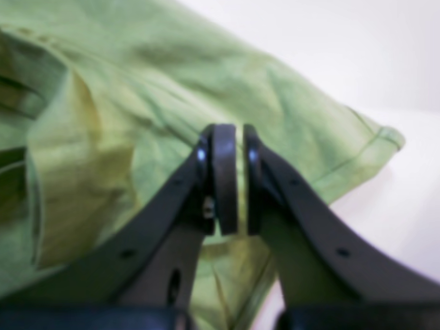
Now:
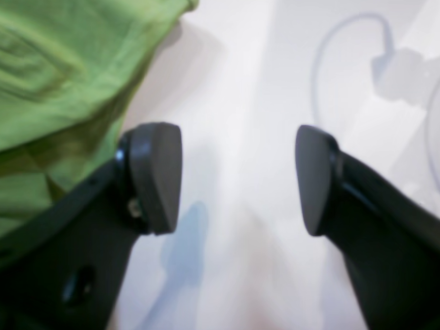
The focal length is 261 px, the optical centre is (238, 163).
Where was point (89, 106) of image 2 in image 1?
hidden
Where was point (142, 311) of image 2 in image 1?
out of view
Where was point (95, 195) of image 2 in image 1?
on the gripper
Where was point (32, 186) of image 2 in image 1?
[202, 276]
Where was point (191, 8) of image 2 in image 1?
[395, 154]
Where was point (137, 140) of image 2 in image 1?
moved
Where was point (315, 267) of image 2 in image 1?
out of view
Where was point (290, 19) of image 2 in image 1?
out of view
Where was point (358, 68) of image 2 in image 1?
out of view
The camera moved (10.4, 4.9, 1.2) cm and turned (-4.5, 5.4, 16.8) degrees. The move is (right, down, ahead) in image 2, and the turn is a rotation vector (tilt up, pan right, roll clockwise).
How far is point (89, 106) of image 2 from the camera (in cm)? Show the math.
Same point in image 1: hidden, so can't triangulate
Estimated depth ≈ 15.1 cm
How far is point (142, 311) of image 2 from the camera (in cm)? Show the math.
Same point in image 1: out of view, so can't triangulate
Estimated depth ≈ 17.6 cm
